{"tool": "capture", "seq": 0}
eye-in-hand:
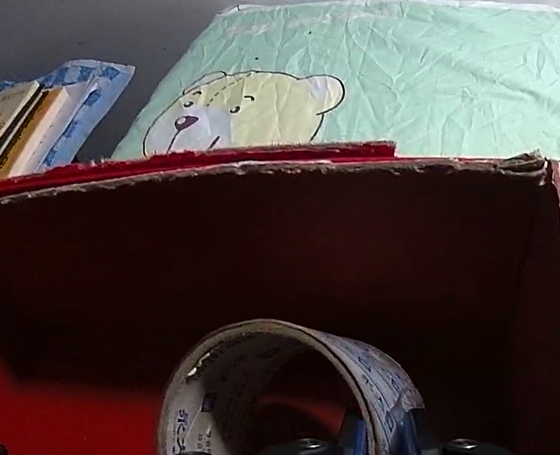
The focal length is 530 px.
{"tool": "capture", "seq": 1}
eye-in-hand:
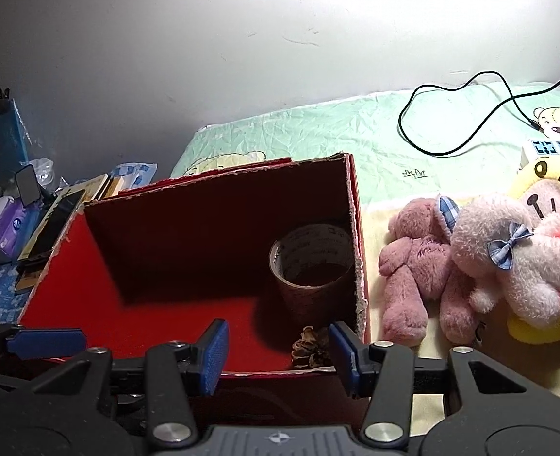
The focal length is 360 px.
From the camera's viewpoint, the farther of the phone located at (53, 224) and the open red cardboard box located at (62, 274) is the phone.
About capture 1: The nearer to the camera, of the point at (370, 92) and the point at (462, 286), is the point at (462, 286).
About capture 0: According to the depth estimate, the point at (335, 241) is 19.2 centimetres from the camera.
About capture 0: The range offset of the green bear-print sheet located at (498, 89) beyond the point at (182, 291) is 15.2 centimetres.
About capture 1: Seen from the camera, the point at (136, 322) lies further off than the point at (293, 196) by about 5.7 centimetres.
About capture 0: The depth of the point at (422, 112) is 37.5 centimetres.
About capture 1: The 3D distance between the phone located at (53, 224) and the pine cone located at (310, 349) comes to 55.4 centimetres.
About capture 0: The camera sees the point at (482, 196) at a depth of 16.2 centimetres.
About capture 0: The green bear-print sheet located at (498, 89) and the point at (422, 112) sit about 6.5 centimetres from each other.
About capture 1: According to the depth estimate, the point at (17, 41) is 58.5 centimetres from the camera.
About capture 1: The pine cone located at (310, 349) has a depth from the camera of 27.7 centimetres.
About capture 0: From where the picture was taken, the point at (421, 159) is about 16.1 centimetres away.
